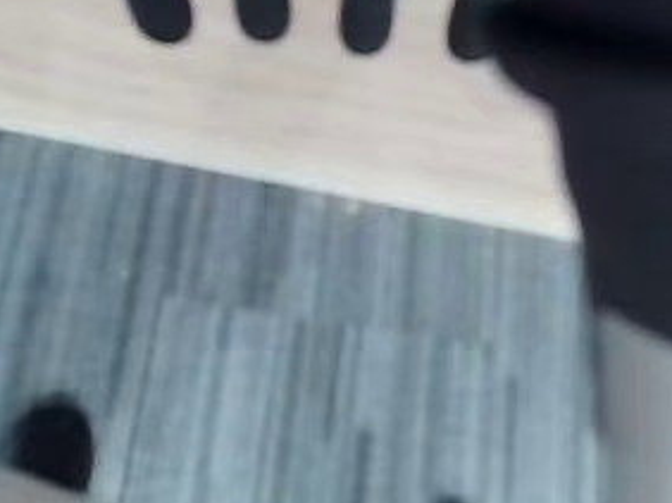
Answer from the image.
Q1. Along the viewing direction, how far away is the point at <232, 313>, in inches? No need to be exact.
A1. 25 inches from the camera.

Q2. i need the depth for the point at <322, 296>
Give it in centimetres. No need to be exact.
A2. The point at <322, 296> sits about 67 centimetres away.

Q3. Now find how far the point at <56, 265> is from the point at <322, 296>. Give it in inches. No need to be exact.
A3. About 9 inches.

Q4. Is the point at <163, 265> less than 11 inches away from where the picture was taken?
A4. No.

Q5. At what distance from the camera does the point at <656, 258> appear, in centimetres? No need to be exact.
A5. About 6 centimetres.

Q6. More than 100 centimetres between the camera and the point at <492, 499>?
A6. No.

